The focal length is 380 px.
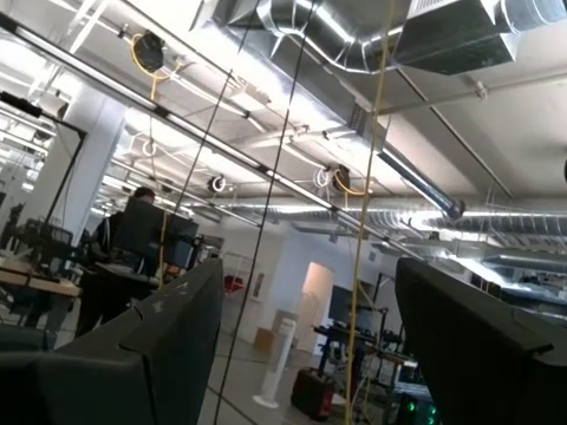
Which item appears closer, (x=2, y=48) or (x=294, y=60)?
(x=294, y=60)

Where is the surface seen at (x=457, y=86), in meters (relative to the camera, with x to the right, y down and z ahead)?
(1.342, -0.970, 2.974)

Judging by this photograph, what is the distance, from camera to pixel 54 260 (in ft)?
8.25

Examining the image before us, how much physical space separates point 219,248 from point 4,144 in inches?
131.44

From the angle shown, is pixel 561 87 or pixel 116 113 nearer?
pixel 561 87

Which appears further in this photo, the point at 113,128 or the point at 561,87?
the point at 113,128

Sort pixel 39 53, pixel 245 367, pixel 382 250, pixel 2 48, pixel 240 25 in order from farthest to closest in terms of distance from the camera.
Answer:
1. pixel 382 250
2. pixel 245 367
3. pixel 2 48
4. pixel 39 53
5. pixel 240 25

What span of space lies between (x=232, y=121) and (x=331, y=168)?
1635 millimetres

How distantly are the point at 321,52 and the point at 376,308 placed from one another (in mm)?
3216

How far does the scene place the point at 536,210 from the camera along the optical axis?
4119mm

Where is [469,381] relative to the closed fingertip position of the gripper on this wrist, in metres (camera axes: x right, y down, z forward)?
(0.028, 0.012, -0.036)

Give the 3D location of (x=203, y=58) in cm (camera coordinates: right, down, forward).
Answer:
(-78.5, -151.3, 374.2)

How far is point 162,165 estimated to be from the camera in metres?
5.42

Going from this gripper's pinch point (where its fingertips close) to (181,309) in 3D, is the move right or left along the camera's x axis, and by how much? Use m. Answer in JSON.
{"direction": "left", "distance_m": 0.028}

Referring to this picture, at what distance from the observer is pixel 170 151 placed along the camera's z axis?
17.503 ft

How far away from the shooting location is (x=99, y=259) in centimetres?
264.2

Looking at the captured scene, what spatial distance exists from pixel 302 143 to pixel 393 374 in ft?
10.16

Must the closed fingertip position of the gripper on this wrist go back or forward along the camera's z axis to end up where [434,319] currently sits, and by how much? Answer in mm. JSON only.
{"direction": "back", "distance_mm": 24}

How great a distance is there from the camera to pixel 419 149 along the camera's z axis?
13.233ft

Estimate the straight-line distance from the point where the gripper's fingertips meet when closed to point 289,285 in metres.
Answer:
6.19

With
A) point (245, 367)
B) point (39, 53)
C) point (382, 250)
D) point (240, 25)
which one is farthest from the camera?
point (382, 250)

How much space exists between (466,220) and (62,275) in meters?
4.37

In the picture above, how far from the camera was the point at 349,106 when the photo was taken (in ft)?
10.77

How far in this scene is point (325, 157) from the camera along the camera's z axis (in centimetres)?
529.5

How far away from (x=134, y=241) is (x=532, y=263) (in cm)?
474.0

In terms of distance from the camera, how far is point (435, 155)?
13.265ft

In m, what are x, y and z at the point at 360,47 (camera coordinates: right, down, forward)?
(0.491, -1.048, 2.447)
